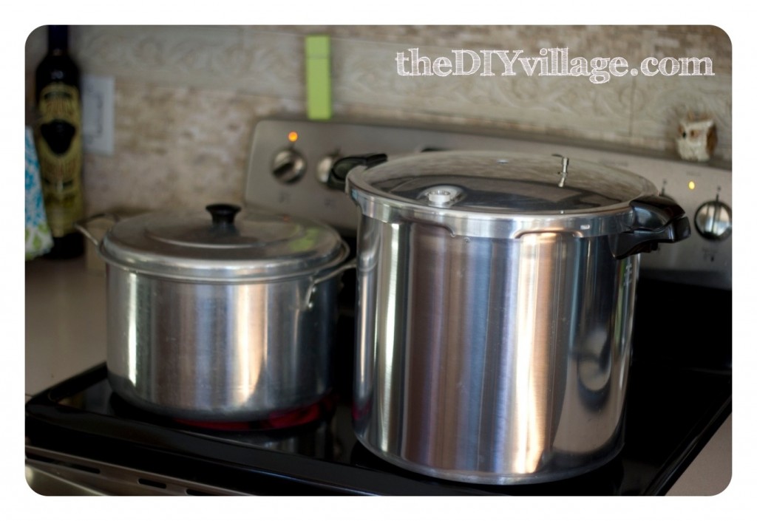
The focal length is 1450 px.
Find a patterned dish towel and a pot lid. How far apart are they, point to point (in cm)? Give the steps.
Patterned dish towel: pixel (34, 205), depth ≈ 197.8 cm
Pot lid: pixel (499, 192), depth ≈ 142.8 cm
Offset across the image ≈ 58.8 cm
Depth offset = 197.8 - 142.8 = 55.0 cm
Distance = sqrt(offset across the image^2 + depth offset^2) = sqrt(58.8^2 + 55.0^2) = 80.5 cm
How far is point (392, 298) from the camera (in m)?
1.46
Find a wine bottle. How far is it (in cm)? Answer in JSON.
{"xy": [60, 144], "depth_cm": 200.9}
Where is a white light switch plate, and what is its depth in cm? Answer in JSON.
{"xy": [97, 114], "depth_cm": 204.4}
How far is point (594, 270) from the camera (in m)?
1.42
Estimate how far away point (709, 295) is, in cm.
170.8
